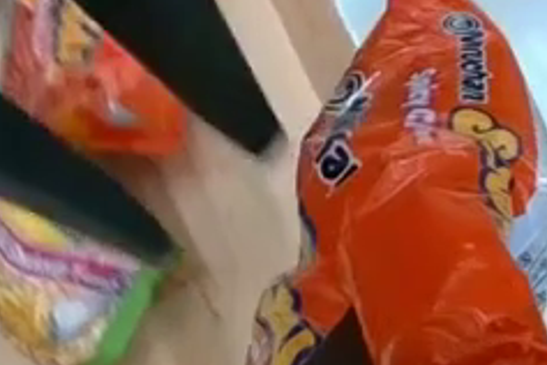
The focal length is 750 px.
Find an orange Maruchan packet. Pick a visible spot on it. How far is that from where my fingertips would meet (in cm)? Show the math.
Where the fingertips would meet: pixel (407, 342), depth ≈ 10.9 cm
Orange Maruchan packet: pixel (81, 86), depth ≈ 40.2 cm
Ahead = object depth - fingertip depth = 40.2 - 10.9 = 29.3 cm
Right of the fingertips ≈ -14.7 cm
Down from the fingertips ≈ -8.8 cm
Distance = sqrt(ahead^2 + right^2 + down^2) = sqrt(29.3^2 + (-14.7)^2 + (-8.8)^2) = 33.9 cm
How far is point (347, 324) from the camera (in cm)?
9.5
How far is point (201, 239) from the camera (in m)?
0.400
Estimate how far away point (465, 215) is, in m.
0.100
